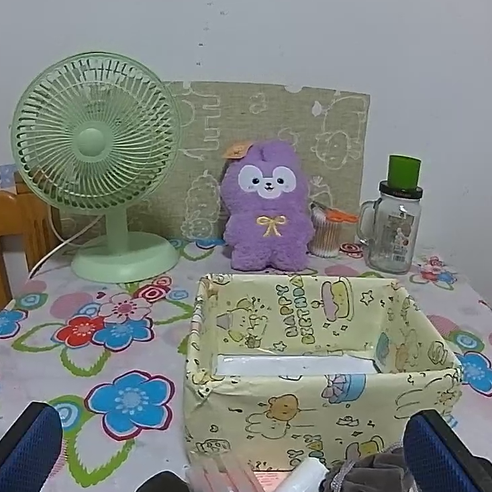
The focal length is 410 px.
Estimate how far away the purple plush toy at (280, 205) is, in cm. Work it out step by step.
Real size ≈ 12.6 cm
Opposite edges: (229, 210), (308, 203)
Size in the image = sqrt((308 - 229)^2 + (210 - 203)^2) = 79 px
Distance = focal length * real size / size in the image = 410 * 12.6 / 79 = 65.4 cm
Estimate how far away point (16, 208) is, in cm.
67.4
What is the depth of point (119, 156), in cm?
47.3
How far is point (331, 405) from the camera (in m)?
0.26
